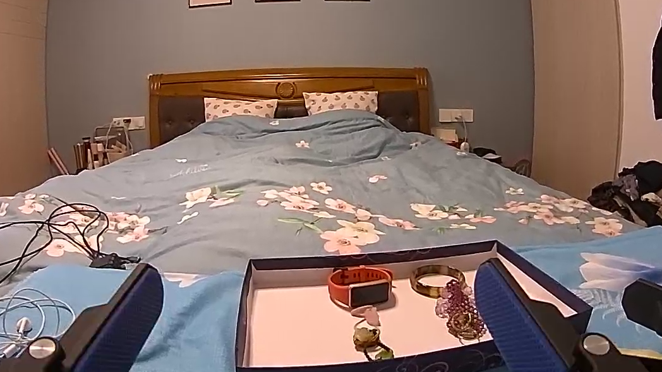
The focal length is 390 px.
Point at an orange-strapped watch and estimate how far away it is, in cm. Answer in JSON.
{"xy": [353, 287], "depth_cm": 35.4}
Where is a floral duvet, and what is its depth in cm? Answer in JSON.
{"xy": [174, 187], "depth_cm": 106.9}
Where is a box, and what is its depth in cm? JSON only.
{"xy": [294, 338], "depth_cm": 31.0}
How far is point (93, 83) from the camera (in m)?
2.398
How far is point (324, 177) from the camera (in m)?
1.191
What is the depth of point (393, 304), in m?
0.363
